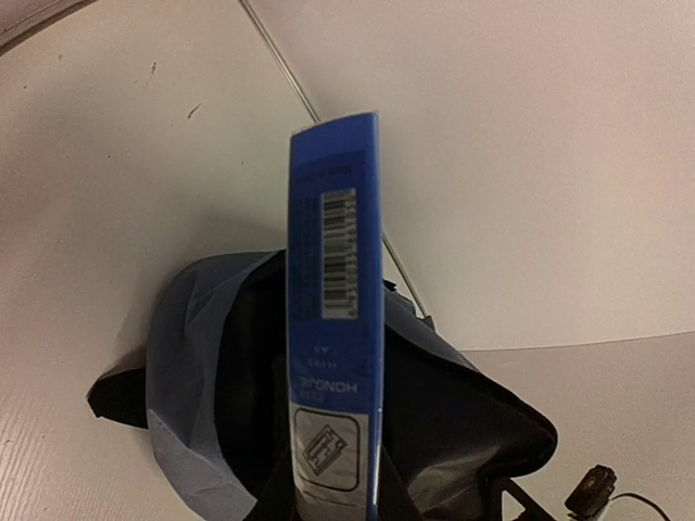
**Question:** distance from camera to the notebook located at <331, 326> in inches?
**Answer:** 2.6

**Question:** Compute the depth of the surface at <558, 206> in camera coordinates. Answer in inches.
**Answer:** 22.8

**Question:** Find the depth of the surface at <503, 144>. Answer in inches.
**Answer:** 20.7

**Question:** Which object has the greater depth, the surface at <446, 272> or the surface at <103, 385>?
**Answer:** surface at <446, 272>

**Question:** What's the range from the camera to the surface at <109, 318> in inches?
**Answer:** 9.9

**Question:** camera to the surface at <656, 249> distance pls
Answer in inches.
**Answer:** 22.3

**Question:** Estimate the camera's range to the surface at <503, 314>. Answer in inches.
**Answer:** 34.1

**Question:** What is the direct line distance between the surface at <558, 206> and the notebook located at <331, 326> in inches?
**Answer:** 25.8

